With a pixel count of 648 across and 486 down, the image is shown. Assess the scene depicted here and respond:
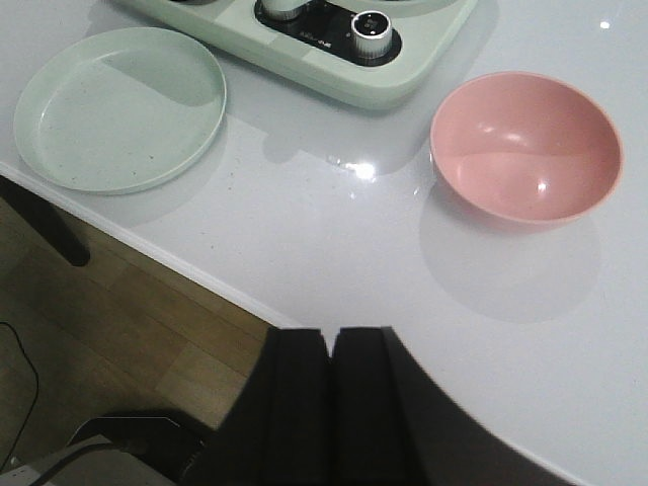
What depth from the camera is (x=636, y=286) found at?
1.213ft

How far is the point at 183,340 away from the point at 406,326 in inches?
35.41

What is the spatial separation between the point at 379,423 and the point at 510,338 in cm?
30.7

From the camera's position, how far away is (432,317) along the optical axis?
366mm

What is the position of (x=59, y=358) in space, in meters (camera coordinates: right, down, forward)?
(-0.604, 0.295, 1.161)

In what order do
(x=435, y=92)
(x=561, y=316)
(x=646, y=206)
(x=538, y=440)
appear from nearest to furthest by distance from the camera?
(x=538, y=440)
(x=561, y=316)
(x=646, y=206)
(x=435, y=92)

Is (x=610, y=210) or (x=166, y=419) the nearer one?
(x=610, y=210)

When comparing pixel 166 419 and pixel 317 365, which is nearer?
pixel 317 365

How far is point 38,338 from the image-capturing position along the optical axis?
46.65 inches

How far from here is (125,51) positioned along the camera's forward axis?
485 mm

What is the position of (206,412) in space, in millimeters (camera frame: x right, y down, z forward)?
(-249, 393, 1087)

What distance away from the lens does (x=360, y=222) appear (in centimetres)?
40.3

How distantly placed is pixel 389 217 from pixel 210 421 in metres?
0.846

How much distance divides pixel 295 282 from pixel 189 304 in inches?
34.45

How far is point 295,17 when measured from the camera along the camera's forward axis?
0.419m

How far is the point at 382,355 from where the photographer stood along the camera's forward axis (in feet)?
0.327

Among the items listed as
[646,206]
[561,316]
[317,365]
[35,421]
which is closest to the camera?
[317,365]

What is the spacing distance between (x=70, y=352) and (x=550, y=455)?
44.17 inches

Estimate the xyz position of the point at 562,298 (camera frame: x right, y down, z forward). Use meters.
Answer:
(0.177, 0.049, 0.368)

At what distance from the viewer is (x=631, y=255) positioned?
1.248 ft

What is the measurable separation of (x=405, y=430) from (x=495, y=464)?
0.046ft

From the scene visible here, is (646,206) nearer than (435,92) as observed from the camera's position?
Yes

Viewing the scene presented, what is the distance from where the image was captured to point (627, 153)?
0.421 metres
